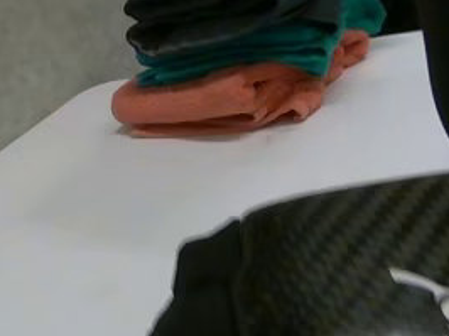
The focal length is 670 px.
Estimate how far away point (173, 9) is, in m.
0.615
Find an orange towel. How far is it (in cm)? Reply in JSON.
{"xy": [250, 97], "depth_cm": 57.8}
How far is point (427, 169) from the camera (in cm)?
45.1
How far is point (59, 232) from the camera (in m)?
0.555
